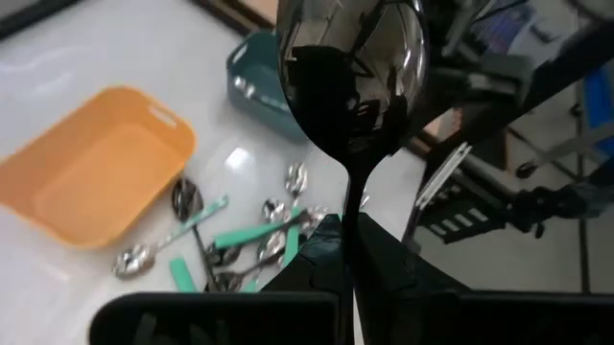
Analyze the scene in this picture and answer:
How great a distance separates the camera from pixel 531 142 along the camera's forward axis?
233.6cm

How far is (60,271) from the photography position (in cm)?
37.9

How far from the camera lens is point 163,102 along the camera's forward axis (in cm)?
52.5

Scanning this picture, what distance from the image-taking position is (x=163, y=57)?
0.562m

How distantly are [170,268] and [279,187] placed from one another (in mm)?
210

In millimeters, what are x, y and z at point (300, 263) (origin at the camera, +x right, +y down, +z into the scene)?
(-2, 20, 69)

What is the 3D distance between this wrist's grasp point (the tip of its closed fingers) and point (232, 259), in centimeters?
37.6

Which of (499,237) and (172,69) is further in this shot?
(499,237)

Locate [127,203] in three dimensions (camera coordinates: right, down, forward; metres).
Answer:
(-0.257, 0.040, 0.435)

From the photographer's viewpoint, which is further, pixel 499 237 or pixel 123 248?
pixel 499 237

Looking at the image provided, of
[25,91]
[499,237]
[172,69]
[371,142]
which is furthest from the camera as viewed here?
[499,237]

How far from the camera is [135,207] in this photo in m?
0.437

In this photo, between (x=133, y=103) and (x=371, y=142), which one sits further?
(x=133, y=103)

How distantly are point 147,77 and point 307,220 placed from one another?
14.59 inches

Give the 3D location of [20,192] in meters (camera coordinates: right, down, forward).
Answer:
(-0.344, 0.020, 0.366)

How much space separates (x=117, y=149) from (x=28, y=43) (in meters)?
0.229

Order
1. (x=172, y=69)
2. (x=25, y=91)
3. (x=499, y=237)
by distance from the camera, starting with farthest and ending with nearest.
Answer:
(x=499, y=237)
(x=172, y=69)
(x=25, y=91)

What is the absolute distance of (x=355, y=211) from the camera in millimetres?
96

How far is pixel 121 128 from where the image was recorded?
18.52 inches

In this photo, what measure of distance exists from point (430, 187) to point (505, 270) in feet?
4.751

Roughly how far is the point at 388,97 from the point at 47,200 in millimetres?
485

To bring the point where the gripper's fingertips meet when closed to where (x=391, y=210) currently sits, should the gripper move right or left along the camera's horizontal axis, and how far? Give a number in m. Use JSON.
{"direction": "right", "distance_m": 0.149}

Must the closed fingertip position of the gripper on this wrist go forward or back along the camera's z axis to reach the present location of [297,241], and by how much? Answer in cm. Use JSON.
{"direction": "forward", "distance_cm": 37.5}

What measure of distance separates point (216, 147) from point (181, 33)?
0.844ft

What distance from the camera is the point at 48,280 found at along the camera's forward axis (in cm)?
37.1

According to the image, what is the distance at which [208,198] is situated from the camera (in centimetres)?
48.3

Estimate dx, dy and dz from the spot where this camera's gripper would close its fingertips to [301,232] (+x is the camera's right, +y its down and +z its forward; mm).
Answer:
(-23, 73, 391)
